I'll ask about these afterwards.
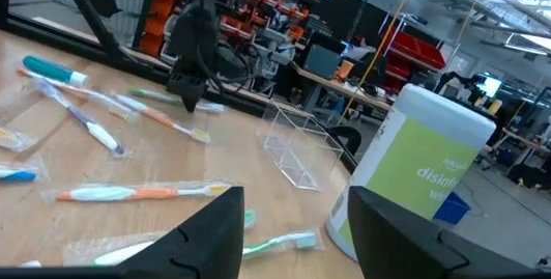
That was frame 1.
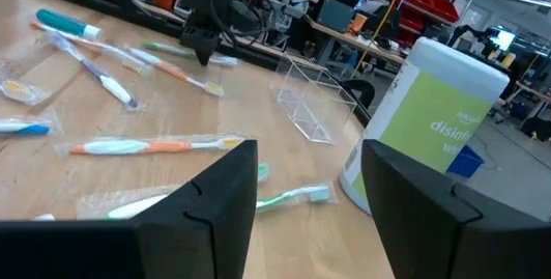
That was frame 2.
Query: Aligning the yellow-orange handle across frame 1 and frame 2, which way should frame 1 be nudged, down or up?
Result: up
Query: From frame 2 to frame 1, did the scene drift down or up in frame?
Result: down
